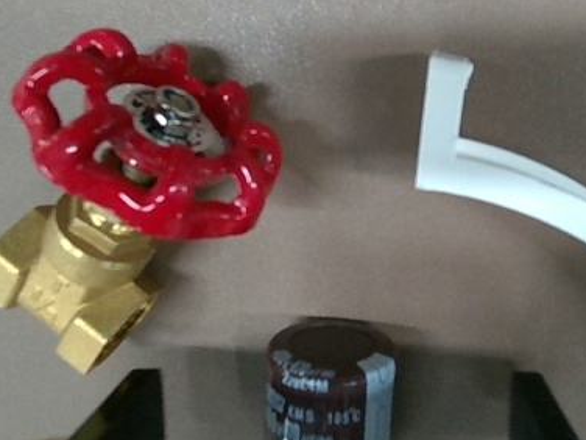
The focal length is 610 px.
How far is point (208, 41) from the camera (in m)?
0.143
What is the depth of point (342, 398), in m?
0.124
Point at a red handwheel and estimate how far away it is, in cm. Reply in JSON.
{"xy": [144, 131], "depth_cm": 11.0}
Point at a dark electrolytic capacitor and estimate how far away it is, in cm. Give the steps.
Location: (328, 428)
Edges: (265, 429), (390, 434)
Span in the image = sqrt((390 - 265)^2 + (434 - 429)^2) = 125 px
Real span ≈ 2.7 cm
Depth = focal length * real span / span in the image = 610 * 2.7 / 125 = 13.2 cm
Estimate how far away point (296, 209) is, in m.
0.148
